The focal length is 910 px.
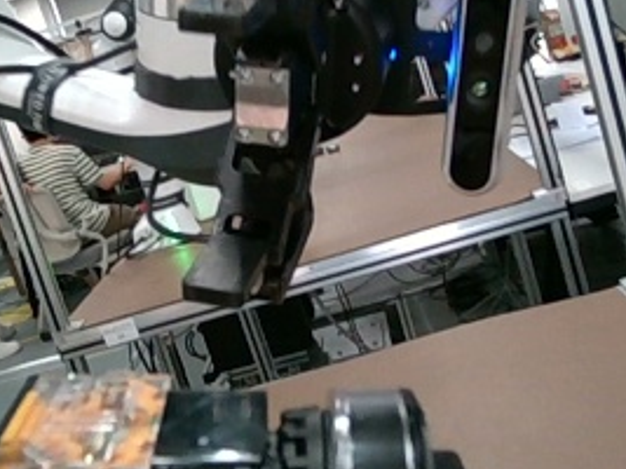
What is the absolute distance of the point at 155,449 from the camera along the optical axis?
0.444 ft

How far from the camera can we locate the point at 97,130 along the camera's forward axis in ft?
1.601

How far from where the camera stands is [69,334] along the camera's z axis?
7.070 feet

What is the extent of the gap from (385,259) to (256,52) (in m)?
1.683

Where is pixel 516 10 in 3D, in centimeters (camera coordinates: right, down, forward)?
(7.9, -8.8, 35.0)

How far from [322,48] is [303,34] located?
0.055 ft

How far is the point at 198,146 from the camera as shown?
1.511 feet

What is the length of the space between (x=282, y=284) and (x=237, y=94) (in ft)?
0.344

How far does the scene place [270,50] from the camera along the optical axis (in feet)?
1.147

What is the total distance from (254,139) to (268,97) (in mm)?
22

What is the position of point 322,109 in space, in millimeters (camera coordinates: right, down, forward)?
(4, -53, 379)

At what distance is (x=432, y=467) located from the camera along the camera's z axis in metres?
0.145

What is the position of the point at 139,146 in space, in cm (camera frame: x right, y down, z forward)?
(-9.3, -4.7, 48.0)

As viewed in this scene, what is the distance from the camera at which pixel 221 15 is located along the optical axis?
0.330 meters

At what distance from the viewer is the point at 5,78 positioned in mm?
517

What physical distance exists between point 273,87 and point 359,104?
4.6 cm

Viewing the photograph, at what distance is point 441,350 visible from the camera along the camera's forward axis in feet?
4.442

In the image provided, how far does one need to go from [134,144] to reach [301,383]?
960 mm
